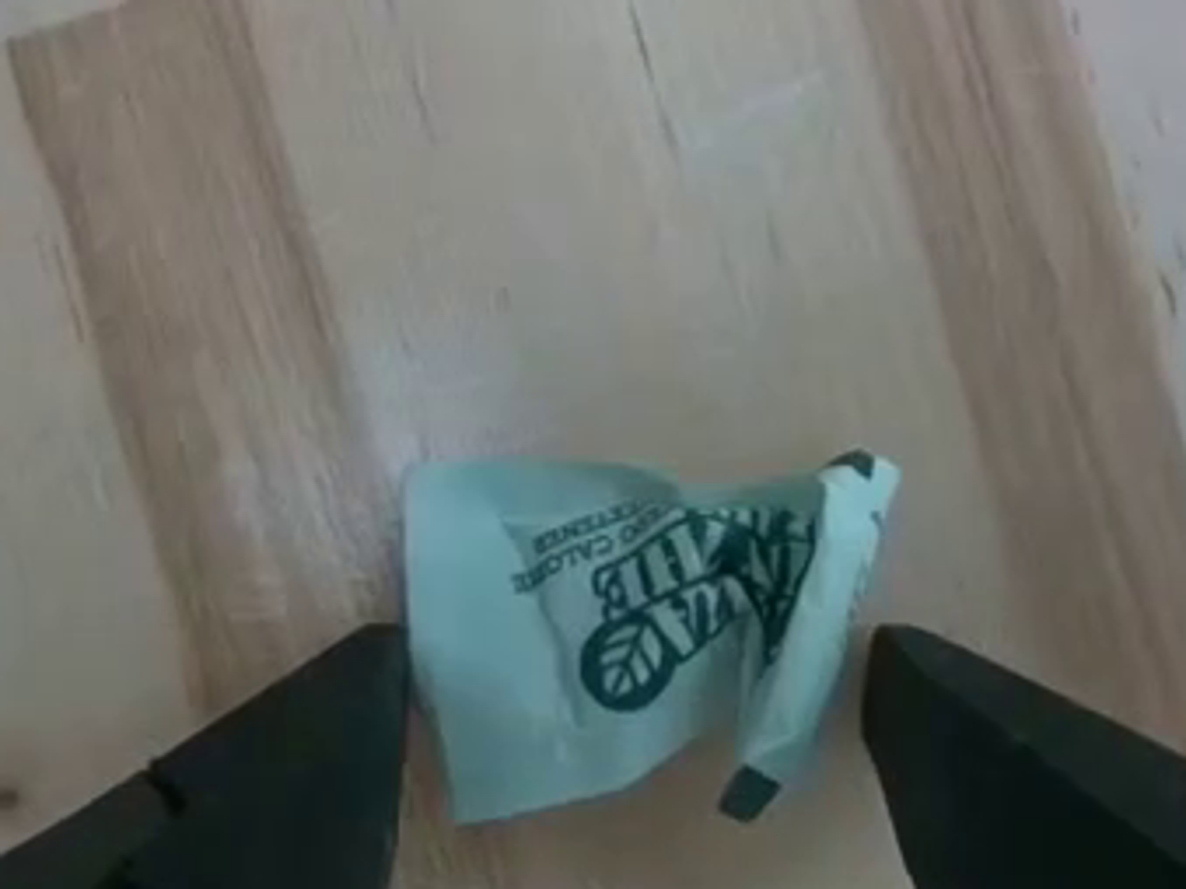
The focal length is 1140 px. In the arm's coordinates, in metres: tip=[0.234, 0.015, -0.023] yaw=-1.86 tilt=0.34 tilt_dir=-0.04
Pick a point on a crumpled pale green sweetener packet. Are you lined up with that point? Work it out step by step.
Crumpled pale green sweetener packet: pixel (645, 656)
Spot straight below the gripper: (670, 686)
Error right in the image: about -0.002 m
Error up in the image: about 0.004 m
Image right, in the arm's axes = (cos(yaw), sin(yaw)) = (cos(-1.86), sin(-1.86)) = (-0.285, -0.958)
Image up, in the arm's axes = (-sin(yaw), cos(yaw)) = (0.958, -0.285)
Move = error right * image right + error up * image up = -0.002 * (-0.285, -0.958) + 0.004 * (0.958, -0.285) = (0.004, 0.001) m
New position = tip + move = (0.234, 0.015) + (0.004, 0.001) = (0.238, 0.016) m
Distance to move = sqrt(0.004^2 + 0.001^2) = 0.004 m
Lined up (within 0.02 m)? 0.004 < 0.02, so yes
